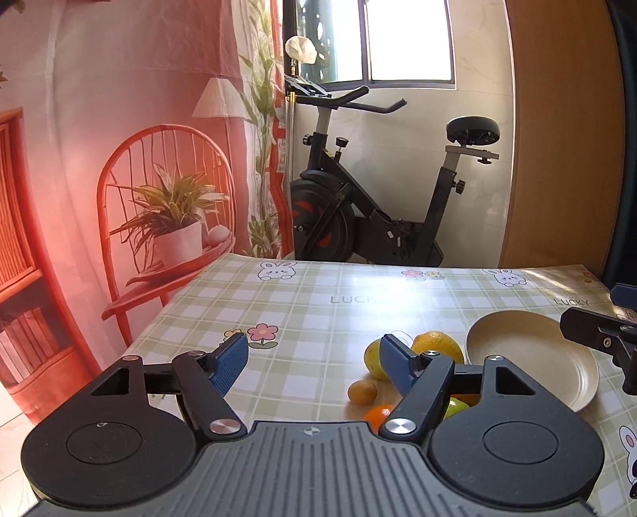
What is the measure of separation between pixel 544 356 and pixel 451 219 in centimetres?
119.7

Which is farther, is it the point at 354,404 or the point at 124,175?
the point at 124,175

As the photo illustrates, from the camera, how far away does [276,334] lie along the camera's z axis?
39.0 centimetres

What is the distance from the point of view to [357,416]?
10.39 inches

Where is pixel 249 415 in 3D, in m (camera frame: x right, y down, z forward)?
(-0.062, 0.148, 0.269)

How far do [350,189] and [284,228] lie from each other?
13.05 inches

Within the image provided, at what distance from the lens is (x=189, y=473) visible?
41mm

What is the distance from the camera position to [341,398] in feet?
0.943

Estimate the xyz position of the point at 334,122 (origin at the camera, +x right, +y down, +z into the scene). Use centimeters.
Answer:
(11.7, -76.1, 142.3)

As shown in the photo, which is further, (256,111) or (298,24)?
(298,24)

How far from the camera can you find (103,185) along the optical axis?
0.459 metres

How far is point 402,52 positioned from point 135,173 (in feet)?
4.710

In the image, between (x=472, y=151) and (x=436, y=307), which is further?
(x=472, y=151)

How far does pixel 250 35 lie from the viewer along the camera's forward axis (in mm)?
748

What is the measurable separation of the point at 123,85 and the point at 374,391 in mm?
685

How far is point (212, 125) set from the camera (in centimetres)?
68.7

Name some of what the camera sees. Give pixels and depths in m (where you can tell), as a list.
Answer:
- small brown fruit (361, 392): 0.269 m
- table (319, 302): 0.459 m
- orange-yellow lemon (438, 343): 0.276 m
- wooden panel (557, 139)
- green fruit (455, 406): 0.214 m
- small mandarin (380, 414)

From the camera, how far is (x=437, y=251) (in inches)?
44.73
